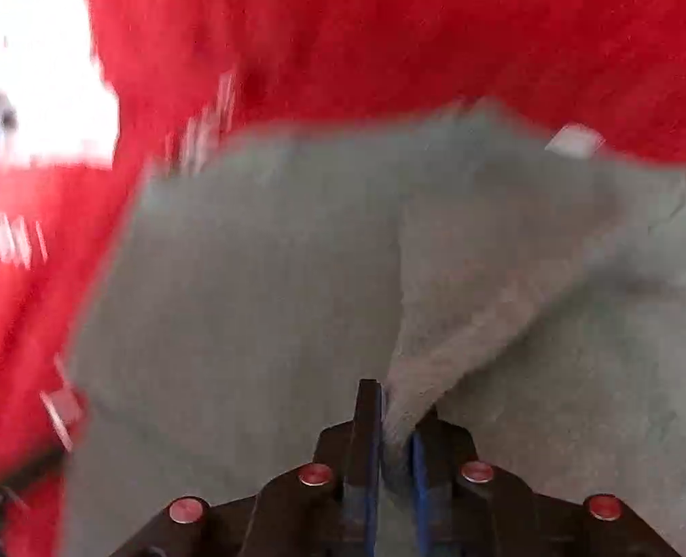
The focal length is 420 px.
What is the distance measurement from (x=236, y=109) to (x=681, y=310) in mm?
292

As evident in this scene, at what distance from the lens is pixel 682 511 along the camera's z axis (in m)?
0.111

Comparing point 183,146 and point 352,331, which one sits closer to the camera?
point 352,331

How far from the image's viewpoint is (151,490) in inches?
6.84

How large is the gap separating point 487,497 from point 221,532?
49mm

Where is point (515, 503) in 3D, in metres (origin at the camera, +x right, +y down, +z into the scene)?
(0.029, 0.040, 0.061)

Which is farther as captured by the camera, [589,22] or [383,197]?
[383,197]

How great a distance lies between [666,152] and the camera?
169 mm

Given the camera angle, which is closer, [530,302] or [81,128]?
[530,302]

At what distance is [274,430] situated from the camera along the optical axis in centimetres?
17.2

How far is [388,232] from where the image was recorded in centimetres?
19.8

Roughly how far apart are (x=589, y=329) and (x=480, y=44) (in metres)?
0.145

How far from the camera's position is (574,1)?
130 millimetres

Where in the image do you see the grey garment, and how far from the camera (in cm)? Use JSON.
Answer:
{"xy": [262, 258], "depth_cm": 21.4}

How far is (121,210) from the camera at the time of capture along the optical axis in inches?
11.62

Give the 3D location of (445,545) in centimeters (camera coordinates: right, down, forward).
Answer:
(1.7, 4.7, 6.1)

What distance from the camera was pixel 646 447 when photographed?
0.421ft

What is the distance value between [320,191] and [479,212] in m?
0.084
